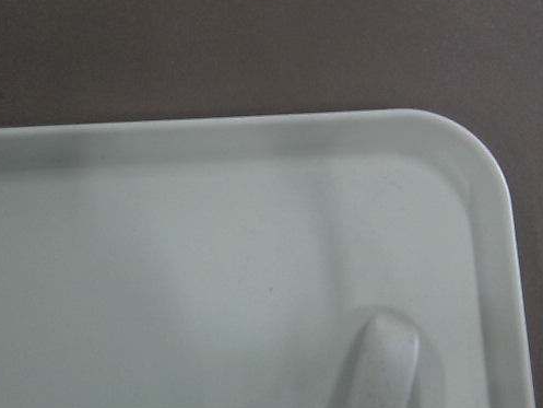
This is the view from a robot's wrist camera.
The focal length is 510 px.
what's the real distance the surface at (386, 19) to the surface at (219, 224)
Report lengths in metres.
Answer:
0.095 m
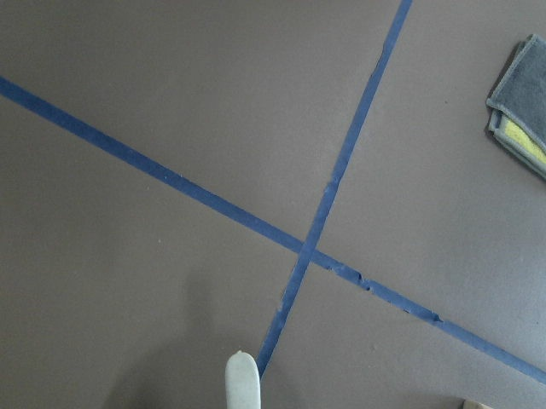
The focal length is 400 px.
what's the real distance the surface at (55, 146) to the surface at (462, 140)
Report lengths in metres.
Answer:
0.334 m
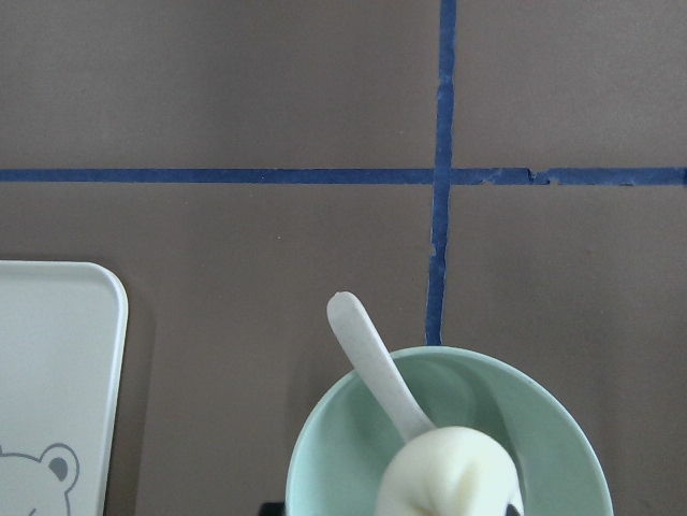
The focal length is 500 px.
what's the real distance the surface at (228, 67) to the surface at (535, 463)
Report lengths in metres.
Answer:
0.305 m
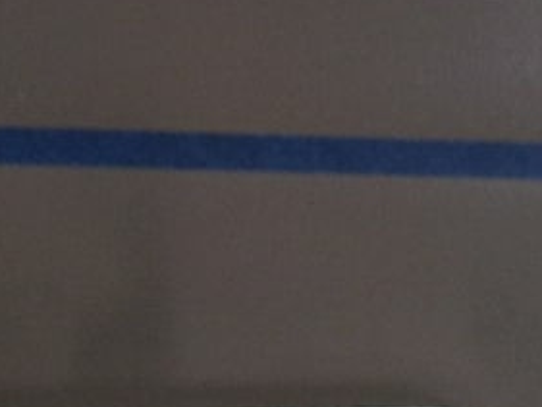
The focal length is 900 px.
what's the real distance the surface at (97, 134) to the surface at (120, 357)
Report lengths in metres.
Answer:
0.058 m
